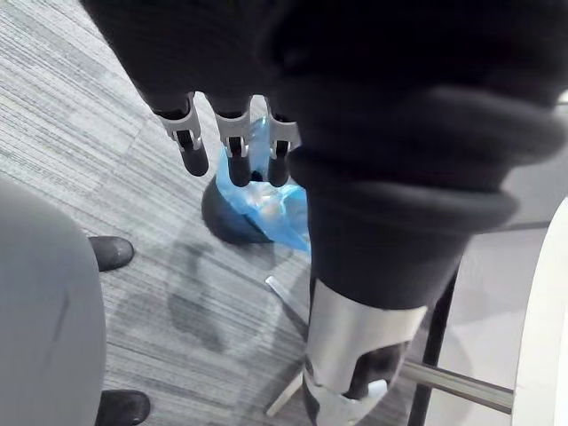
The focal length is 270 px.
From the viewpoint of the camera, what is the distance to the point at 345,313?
91 mm

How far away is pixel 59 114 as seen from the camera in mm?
491

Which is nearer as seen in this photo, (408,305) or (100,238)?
(408,305)

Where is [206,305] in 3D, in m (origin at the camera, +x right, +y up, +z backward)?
(-0.188, -0.187, -0.594)

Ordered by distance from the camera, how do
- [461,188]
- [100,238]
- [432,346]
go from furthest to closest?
[432,346] > [100,238] > [461,188]

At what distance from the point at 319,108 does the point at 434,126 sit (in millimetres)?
28

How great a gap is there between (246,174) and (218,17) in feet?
0.414

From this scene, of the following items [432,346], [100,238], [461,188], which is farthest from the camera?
[432,346]

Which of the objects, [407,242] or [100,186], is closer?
[407,242]

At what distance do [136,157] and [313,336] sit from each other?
57.5 centimetres

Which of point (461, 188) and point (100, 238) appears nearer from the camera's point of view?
point (461, 188)

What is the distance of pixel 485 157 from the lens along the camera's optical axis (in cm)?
6.4

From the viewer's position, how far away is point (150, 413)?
524 mm

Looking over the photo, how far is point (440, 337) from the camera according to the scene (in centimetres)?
88.8

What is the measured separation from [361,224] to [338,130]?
0.027 m

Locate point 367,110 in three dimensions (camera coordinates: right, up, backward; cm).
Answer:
(1.8, 2.7, -6.4)

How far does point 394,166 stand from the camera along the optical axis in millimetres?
68

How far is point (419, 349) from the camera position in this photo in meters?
0.871

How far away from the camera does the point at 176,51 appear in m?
0.084

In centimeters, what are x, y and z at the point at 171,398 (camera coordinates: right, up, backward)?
(-24.4, -36.2, -54.5)

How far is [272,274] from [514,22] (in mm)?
663

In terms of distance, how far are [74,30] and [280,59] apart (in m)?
0.693

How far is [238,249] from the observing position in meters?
0.642
